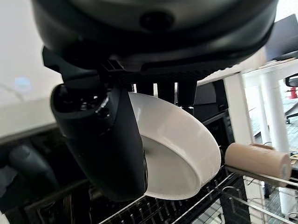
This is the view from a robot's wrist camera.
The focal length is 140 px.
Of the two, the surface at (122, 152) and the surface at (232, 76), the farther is the surface at (232, 76).
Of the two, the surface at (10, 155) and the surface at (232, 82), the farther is the surface at (232, 82).
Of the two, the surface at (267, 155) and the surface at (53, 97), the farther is the surface at (267, 155).
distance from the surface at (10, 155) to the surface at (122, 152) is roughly 22 cm
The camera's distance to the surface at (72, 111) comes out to 6 cm.
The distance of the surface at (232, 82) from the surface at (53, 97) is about 51 cm.
